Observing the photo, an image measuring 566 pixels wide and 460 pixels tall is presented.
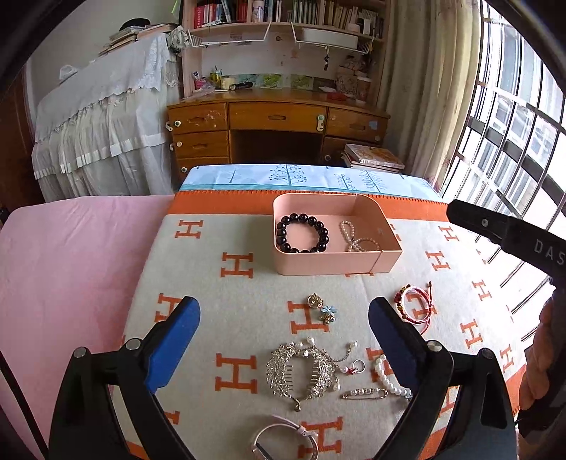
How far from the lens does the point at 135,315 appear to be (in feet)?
0.759

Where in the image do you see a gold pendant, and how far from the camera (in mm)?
(314,301), 263 mm

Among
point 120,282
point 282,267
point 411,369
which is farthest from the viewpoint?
point 120,282

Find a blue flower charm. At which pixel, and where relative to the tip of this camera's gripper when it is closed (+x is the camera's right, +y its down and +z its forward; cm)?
(328, 313), offset (5.7, 5.4, 11.9)

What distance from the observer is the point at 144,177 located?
1074mm

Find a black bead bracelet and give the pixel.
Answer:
(301,234)

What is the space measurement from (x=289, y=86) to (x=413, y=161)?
39.63 inches

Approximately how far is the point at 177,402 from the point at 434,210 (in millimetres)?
600

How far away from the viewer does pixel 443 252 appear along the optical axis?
335 millimetres

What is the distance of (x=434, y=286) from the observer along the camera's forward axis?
28.4cm

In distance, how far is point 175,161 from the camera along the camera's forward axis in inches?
45.83

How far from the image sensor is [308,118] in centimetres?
95.9

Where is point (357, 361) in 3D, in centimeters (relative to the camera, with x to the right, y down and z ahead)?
(8.7, 14.0, 21.2)

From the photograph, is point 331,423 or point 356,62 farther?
point 356,62

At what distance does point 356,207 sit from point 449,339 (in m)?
0.273

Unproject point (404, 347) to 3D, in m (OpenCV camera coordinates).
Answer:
(0.048, 0.042, 0.068)

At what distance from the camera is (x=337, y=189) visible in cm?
45.0

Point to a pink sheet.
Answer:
(71, 265)

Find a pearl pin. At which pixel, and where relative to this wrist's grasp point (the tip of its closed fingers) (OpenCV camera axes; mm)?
[364,393], offset (92, 134, 53)

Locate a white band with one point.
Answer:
(283, 435)

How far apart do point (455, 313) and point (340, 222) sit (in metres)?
0.256

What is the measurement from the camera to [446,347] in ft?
0.690

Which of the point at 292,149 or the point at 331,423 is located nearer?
the point at 331,423
